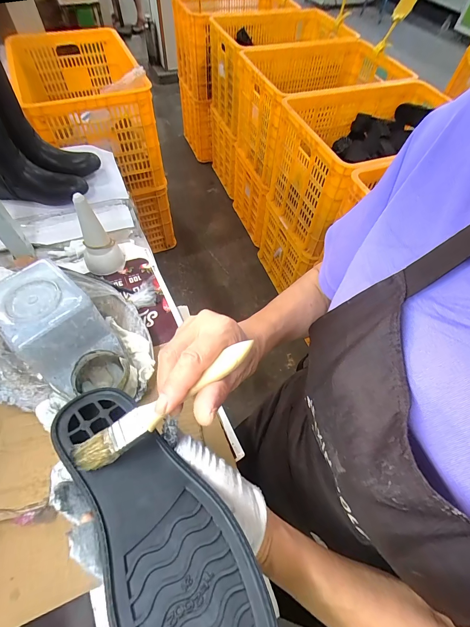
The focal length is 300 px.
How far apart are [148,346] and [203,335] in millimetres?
255

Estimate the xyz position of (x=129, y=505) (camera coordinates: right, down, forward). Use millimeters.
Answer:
(-70, 127, 197)

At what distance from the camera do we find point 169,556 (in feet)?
0.600

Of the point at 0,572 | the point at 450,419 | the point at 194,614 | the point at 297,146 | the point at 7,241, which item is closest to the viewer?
the point at 194,614

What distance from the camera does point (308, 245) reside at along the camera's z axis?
1129 mm

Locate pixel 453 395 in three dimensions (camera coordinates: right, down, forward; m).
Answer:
(0.137, 0.051, 0.187)

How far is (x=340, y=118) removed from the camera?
1.158m

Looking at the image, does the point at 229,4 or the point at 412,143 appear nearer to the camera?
the point at 412,143

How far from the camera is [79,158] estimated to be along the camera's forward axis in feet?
2.249

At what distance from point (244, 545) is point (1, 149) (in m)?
0.756

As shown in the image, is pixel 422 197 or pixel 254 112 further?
pixel 254 112

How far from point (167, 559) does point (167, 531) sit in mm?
14

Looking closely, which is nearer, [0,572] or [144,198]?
[0,572]

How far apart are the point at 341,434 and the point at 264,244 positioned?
1.427m

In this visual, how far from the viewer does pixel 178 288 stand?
1.545 metres

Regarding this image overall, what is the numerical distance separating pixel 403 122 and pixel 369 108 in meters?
0.145

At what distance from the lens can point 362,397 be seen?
217 mm

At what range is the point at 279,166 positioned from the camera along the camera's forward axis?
115.0cm

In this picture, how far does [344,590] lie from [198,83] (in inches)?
80.78

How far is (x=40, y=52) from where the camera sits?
1346 mm

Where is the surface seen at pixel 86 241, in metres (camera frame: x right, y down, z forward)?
(-0.256, -0.124, 0.513)

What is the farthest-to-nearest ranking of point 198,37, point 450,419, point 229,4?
1. point 229,4
2. point 198,37
3. point 450,419

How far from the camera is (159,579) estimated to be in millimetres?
174
